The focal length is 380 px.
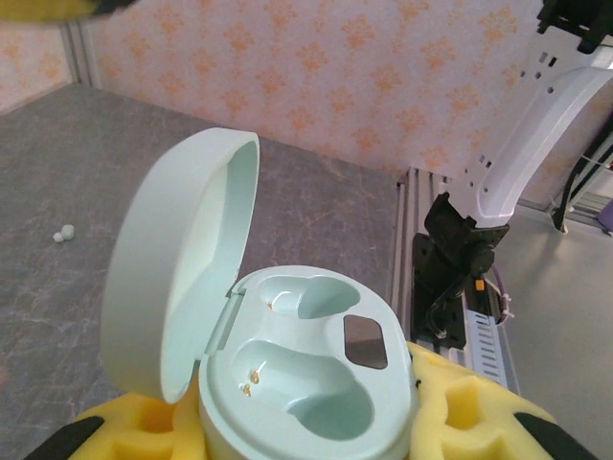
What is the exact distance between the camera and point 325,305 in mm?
98

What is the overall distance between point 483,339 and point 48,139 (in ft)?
2.423

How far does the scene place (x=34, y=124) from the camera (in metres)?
0.651

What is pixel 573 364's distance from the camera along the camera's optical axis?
0.489m

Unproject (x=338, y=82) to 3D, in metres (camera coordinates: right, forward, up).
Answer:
(0.069, 0.708, 0.279)

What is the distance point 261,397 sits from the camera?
71 mm

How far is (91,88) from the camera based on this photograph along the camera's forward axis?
2.553 ft

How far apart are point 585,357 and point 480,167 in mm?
321

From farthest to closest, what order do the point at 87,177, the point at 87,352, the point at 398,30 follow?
1. the point at 398,30
2. the point at 87,177
3. the point at 87,352

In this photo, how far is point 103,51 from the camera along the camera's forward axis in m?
0.779

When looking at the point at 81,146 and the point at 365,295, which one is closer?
the point at 365,295

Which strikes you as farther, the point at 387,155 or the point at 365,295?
the point at 387,155

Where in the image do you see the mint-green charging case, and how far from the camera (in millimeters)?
(306, 383), 73 millimeters

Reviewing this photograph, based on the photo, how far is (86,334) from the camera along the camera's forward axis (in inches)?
15.57

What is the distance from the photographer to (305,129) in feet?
2.568

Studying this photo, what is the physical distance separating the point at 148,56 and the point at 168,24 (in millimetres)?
83

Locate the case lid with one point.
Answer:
(177,278)

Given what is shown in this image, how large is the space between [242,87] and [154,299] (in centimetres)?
77.1

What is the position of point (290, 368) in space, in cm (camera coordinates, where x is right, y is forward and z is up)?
(-0.2, 7.4, -2.7)
